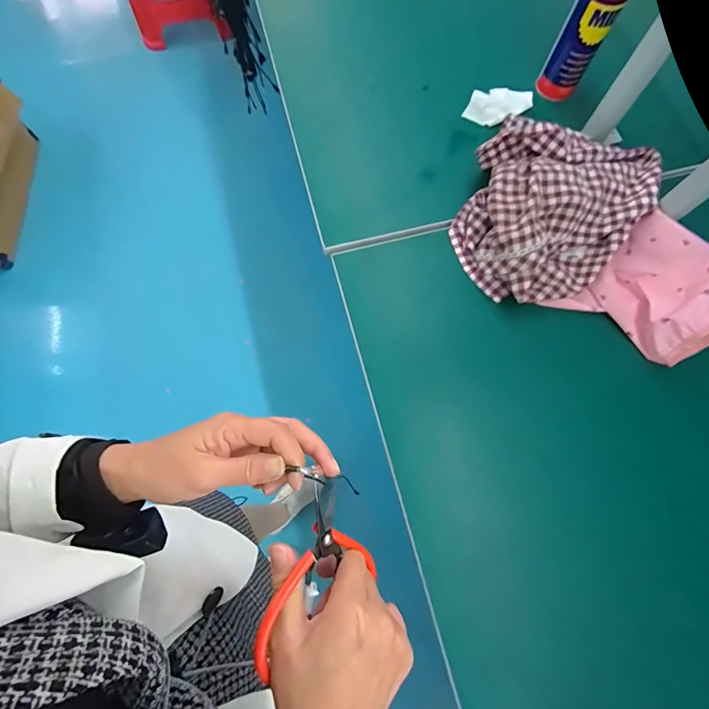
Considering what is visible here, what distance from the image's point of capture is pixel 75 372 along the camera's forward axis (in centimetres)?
176.3

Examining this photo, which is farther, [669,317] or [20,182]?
[20,182]

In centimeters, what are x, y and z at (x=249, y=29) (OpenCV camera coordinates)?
(-28.6, -88.4, 108.3)

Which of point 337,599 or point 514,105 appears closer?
point 337,599

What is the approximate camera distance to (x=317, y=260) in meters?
1.71

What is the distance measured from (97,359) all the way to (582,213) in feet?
6.31

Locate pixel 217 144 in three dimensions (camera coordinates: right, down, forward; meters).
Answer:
(-0.550, -0.845, 1.601)

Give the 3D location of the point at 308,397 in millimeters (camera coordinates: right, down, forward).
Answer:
(-213, 199, 1829)

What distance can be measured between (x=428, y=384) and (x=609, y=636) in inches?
27.29

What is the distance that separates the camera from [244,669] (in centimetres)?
36.8

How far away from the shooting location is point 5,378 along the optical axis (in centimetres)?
164.9

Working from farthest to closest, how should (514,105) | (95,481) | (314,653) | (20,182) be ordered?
(20,182) > (514,105) > (95,481) > (314,653)

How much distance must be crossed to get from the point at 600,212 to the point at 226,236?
1513 millimetres

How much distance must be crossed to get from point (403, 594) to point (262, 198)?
159.2 centimetres

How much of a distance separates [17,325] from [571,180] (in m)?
2.03

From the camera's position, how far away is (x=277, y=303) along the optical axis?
1.81 meters

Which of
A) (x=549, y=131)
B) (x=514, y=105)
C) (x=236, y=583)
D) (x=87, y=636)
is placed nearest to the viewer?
(x=87, y=636)

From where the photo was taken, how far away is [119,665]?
0.18 m

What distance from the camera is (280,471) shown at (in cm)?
27.5

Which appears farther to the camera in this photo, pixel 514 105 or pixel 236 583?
pixel 514 105

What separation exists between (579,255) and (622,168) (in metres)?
0.14

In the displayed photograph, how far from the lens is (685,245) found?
1.817 ft

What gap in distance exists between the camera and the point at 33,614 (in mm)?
193
